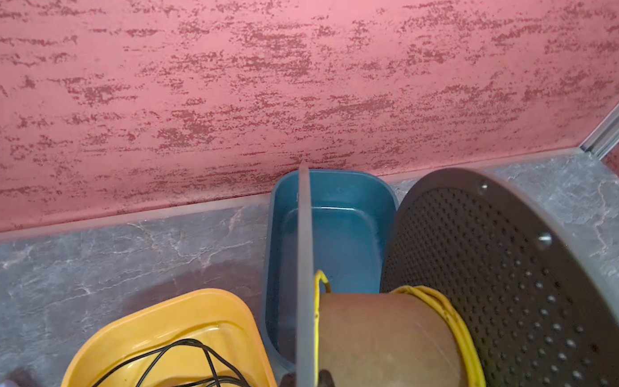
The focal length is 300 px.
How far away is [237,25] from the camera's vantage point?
0.31 metres

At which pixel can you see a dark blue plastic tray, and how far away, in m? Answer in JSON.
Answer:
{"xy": [343, 189], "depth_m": 0.436}

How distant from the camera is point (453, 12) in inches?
14.33

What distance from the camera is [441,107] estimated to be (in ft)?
1.52

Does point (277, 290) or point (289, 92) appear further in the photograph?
point (289, 92)

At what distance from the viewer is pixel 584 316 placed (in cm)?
6.6

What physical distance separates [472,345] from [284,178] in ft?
1.05

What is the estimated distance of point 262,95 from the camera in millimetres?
374

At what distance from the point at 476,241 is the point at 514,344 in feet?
0.11

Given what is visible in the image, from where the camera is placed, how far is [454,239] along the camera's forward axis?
0.12 m

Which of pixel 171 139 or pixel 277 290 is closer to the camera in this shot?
pixel 277 290

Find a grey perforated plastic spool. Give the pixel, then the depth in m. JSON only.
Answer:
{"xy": [529, 323], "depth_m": 0.080}

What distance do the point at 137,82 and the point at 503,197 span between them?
1.163 feet

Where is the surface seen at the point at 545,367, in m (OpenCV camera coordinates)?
(0.060, 0.041, 0.074)

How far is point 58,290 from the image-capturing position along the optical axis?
0.35 metres

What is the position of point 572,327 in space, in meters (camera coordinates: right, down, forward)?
(0.061, 0.029, 0.069)

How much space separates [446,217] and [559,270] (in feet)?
0.17

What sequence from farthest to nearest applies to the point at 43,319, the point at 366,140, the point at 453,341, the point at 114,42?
1. the point at 366,140
2. the point at 43,319
3. the point at 114,42
4. the point at 453,341

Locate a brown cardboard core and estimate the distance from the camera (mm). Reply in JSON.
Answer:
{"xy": [385, 369], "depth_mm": 99}

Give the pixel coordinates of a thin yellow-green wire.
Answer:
[473, 369]

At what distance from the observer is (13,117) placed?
0.32 m

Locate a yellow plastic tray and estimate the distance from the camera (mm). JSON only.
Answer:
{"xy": [181, 309], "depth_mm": 296}
